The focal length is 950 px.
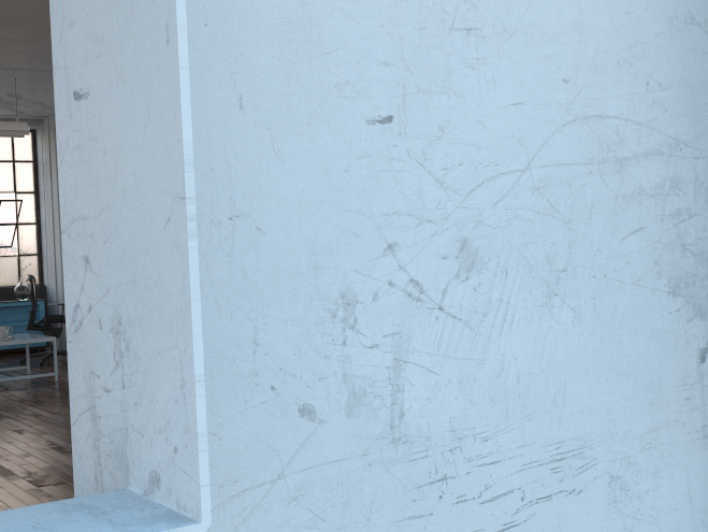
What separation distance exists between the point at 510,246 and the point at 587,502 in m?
0.48

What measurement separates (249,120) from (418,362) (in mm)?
460

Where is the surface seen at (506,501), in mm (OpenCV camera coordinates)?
(249, 386, 1589)

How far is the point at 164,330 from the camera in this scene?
36.4 inches

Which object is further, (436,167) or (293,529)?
(436,167)

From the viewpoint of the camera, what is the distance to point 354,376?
1415 millimetres

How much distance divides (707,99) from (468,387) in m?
0.82

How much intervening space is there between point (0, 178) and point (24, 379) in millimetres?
4646

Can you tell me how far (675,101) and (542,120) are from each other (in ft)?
1.20

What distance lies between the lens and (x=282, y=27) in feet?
4.43

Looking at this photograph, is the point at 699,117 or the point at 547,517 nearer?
the point at 547,517

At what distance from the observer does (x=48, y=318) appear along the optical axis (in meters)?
11.2

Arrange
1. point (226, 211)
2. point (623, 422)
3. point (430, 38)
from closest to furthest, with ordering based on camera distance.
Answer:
point (226, 211), point (430, 38), point (623, 422)

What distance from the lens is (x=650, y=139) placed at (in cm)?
182

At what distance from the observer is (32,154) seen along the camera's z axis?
44.3ft

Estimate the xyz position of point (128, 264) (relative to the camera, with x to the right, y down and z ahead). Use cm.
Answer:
(-24, 0, 99)

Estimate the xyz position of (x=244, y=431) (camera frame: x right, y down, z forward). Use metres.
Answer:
(-0.15, 0.23, 1.30)

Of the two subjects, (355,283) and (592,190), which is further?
(592,190)

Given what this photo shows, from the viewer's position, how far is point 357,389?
142cm

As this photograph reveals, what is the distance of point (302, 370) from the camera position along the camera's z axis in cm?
136

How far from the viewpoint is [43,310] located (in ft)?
42.0

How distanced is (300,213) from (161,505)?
1.76ft

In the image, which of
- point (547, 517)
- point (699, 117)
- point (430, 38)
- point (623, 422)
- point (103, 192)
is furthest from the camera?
point (699, 117)
